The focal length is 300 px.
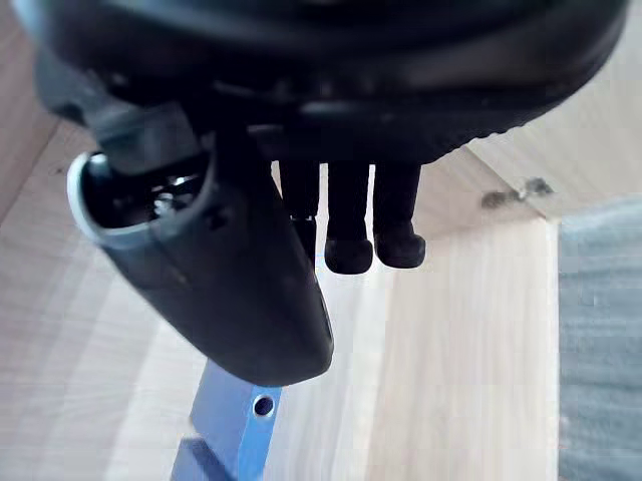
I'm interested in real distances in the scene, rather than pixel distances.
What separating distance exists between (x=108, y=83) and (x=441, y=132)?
58mm

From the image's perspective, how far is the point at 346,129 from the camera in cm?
5.7

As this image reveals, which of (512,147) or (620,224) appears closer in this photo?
(512,147)

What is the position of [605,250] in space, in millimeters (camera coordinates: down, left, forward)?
(11, -474, 513)

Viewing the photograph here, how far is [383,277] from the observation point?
0.57m

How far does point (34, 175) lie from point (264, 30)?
401 mm

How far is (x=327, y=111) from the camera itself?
0.05m

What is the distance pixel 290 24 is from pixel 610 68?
40.8cm

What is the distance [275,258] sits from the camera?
0.206 ft

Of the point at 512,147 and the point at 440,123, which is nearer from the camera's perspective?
the point at 440,123

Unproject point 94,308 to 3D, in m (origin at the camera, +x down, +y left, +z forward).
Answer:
(0.073, 0.260, 0.339)

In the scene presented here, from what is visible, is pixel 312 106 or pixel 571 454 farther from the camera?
pixel 571 454

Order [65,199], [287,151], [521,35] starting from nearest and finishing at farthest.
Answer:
[521,35] < [287,151] < [65,199]

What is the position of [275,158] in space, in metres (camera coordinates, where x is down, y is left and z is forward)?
(-0.018, 0.011, 0.064)

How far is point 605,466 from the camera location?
1.405 feet

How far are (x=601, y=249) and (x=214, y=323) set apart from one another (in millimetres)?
670

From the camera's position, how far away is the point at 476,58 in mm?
44

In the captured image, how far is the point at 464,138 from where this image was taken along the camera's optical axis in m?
0.07

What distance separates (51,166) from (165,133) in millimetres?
382

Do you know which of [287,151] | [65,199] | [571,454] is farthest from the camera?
[571,454]

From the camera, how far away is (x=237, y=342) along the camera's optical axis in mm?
75

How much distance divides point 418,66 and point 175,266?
51mm

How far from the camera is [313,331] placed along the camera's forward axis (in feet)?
0.27
